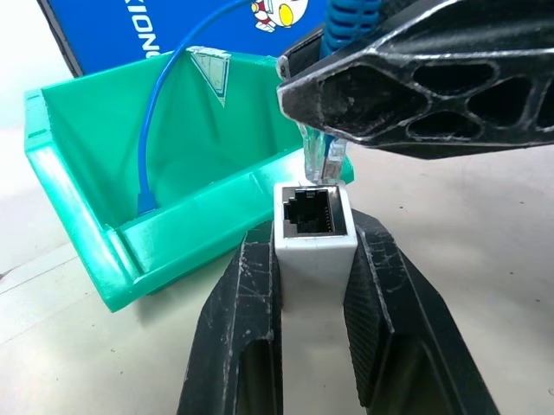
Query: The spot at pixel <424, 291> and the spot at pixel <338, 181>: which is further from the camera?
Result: spot at pixel <338, 181>
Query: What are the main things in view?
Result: A green bin, blue cables, a white coupler, black gripper fingers and a blue printed item
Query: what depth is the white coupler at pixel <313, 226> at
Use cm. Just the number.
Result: 8.3
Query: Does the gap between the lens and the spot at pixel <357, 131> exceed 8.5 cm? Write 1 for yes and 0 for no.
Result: 0
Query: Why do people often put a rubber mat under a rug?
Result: It helps keep the rug from slipping on the floor.
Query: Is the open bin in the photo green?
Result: Yes, it's green.
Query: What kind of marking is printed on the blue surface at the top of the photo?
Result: White lettering and a cartoon figure
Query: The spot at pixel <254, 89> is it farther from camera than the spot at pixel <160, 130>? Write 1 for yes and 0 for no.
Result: 0
